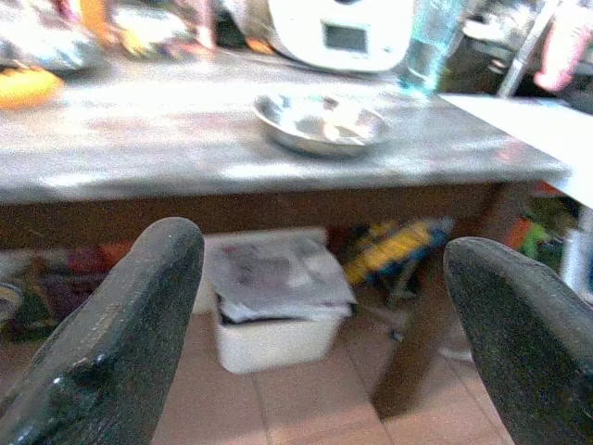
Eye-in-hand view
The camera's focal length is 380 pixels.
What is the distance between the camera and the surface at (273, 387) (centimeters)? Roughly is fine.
Around 94 centimeters.
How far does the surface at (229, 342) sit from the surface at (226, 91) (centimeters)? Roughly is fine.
Close to 59 centimeters.
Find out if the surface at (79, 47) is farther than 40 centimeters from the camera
Yes.
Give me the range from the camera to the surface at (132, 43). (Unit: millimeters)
That's 610 millimeters.
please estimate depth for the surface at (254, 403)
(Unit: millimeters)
That's 904 millimeters.
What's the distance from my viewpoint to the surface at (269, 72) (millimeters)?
It's roughly 683 millimeters from the lens.
